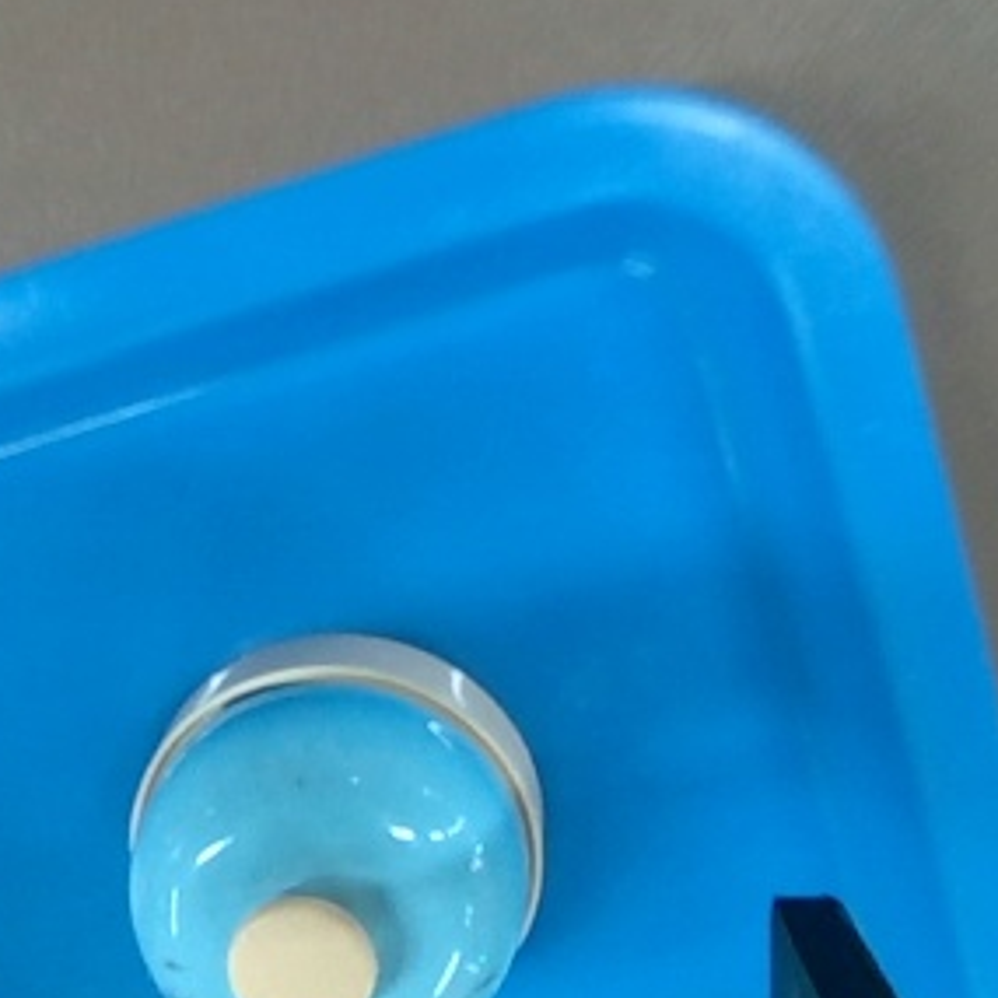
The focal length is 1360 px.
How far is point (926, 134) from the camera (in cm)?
19.9
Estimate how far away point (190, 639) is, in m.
0.22
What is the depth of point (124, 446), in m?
0.21
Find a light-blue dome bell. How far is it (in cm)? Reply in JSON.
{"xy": [337, 856], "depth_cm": 18.4}
